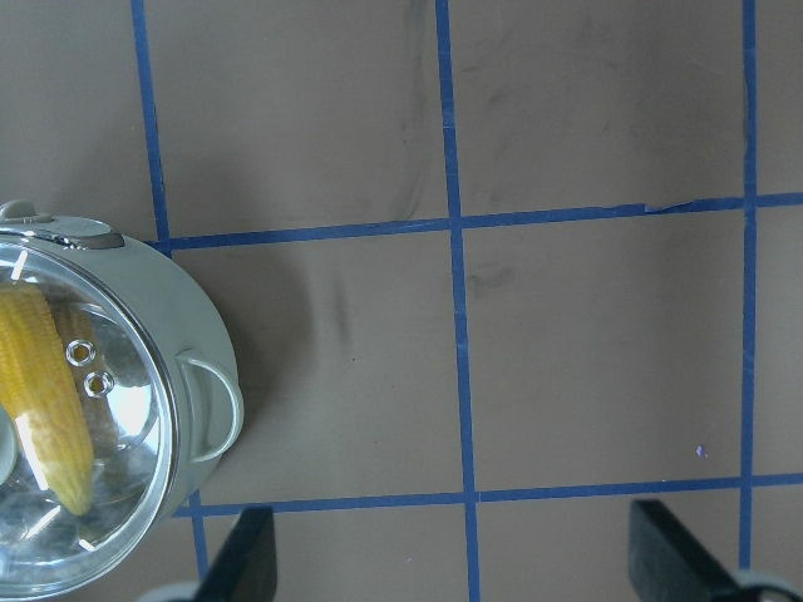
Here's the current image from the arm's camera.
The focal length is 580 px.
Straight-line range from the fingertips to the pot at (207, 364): twenty-five centimetres.
